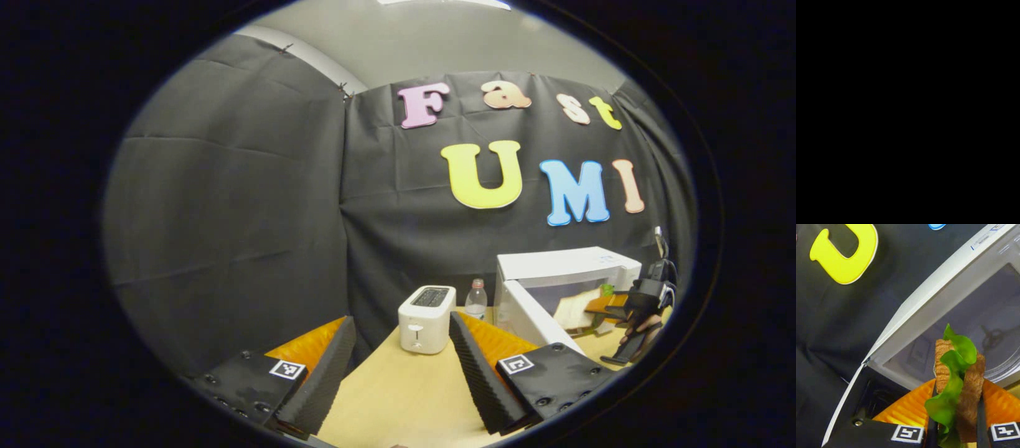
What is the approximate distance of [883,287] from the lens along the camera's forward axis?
0.573 meters

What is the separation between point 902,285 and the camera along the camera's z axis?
1.799 ft

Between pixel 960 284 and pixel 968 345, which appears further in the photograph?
pixel 960 284

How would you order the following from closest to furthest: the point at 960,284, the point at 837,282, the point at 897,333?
1. the point at 960,284
2. the point at 897,333
3. the point at 837,282

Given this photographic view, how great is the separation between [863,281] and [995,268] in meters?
0.519

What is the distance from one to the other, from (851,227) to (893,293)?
31.5 centimetres

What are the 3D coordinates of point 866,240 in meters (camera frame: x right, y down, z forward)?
(-0.155, -0.333, 0.478)

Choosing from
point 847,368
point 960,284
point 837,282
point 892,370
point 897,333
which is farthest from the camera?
point 847,368

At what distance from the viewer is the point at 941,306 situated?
7.84 inches

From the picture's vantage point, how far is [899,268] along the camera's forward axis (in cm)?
52.1

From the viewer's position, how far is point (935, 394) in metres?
0.116

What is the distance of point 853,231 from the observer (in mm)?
483

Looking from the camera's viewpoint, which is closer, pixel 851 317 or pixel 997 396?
pixel 997 396

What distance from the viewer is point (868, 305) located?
0.629 meters

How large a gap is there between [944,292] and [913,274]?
0.369 m

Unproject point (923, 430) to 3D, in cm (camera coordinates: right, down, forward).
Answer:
(0.4, 5.3, 7.5)

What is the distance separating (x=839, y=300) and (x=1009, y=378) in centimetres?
64.8

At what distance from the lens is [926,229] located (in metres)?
0.427

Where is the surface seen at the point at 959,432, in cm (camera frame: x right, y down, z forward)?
(2.8, 7.5, 9.8)

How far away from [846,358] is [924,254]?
644 mm

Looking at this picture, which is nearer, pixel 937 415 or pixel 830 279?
pixel 937 415

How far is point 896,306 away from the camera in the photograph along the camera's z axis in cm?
59.7

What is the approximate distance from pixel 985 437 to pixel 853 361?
32.31 inches
